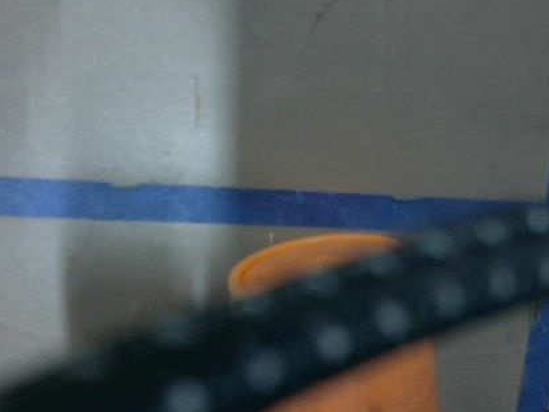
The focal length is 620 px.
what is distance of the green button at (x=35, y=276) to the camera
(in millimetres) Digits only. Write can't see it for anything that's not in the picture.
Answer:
can't see it
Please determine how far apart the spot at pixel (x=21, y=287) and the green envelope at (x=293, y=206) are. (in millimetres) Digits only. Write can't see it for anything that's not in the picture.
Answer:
can't see it
